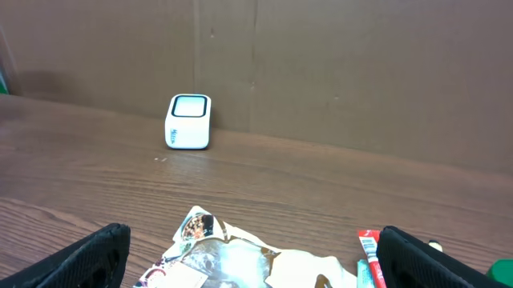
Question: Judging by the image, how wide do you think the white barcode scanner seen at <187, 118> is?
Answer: About 8.8 cm.

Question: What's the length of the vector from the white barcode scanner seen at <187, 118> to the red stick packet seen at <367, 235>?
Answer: About 38.7 cm.

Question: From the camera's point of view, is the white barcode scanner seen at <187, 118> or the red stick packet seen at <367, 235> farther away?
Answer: The white barcode scanner.

